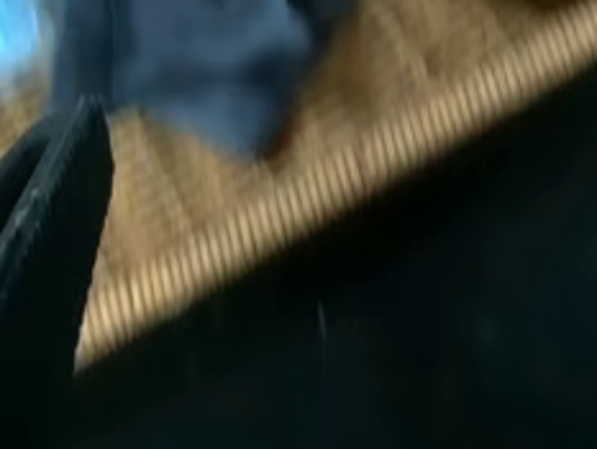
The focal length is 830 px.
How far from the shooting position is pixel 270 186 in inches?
10.59

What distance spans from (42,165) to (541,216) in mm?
200

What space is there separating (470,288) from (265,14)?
0.11m

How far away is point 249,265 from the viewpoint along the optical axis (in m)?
0.27

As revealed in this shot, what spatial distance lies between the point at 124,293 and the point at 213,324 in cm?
6.8

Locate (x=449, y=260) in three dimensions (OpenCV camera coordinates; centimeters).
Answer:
(5.0, 1.1, 27.1)

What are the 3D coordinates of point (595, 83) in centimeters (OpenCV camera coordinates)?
(10.1, -4.8, 27.3)

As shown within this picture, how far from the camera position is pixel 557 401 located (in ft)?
0.87

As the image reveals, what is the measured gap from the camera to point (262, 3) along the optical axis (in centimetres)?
25.0

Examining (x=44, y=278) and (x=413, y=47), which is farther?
(x=413, y=47)

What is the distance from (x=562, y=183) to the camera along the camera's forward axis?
0.27m

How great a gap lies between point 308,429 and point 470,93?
12.3 cm

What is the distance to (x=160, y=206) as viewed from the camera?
27.0 cm

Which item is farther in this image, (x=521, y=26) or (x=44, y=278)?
(x=521, y=26)

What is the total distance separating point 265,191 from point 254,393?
64mm

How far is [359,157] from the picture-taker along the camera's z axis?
0.21 metres

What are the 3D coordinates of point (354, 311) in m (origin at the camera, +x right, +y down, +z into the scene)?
(0.019, 0.028, 0.272)

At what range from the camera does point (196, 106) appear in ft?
0.82

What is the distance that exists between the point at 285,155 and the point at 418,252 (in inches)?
2.12

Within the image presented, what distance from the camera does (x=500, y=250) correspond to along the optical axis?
27.0cm
